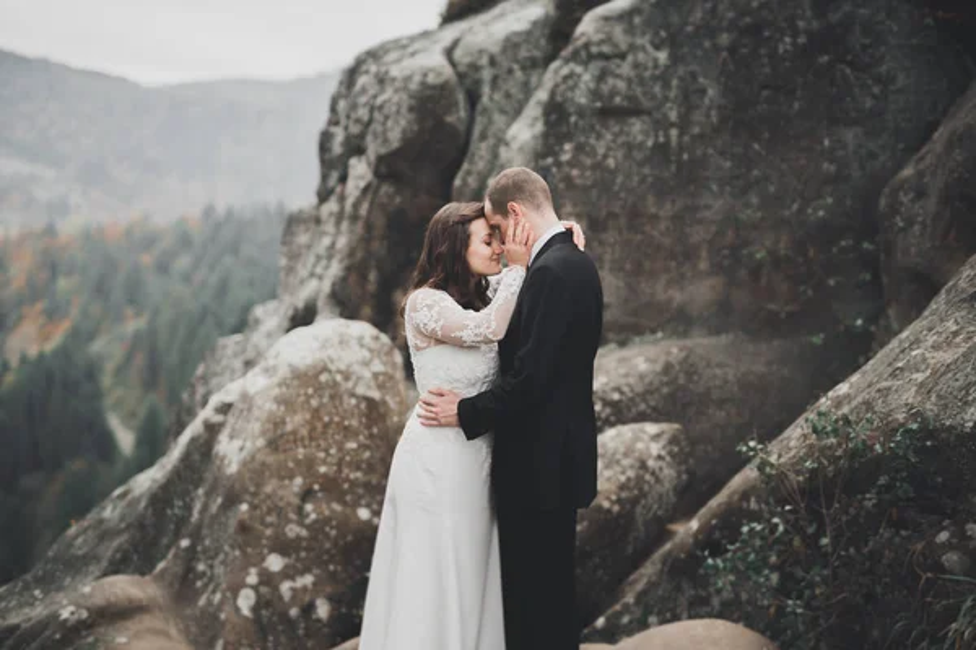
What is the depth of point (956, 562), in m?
4.078
